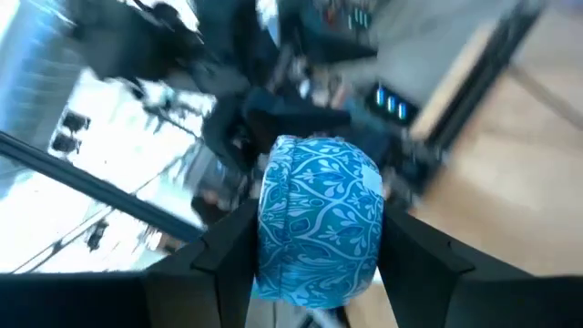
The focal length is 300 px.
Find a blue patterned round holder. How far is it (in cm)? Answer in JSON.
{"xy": [319, 219], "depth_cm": 8.5}
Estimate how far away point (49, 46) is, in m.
2.403
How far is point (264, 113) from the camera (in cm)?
21.6
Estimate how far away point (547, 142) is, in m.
0.424
